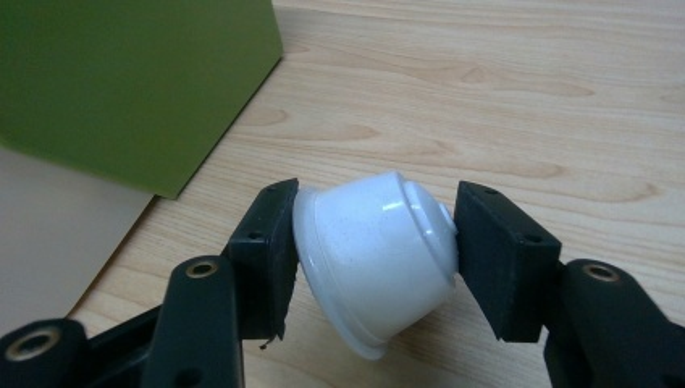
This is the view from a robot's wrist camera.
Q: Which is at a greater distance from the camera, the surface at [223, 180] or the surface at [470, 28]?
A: The surface at [470, 28].
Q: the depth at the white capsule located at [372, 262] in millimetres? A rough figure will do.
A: 77 mm, roughly.
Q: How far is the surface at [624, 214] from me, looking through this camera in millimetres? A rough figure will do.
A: It's roughly 133 mm from the lens.
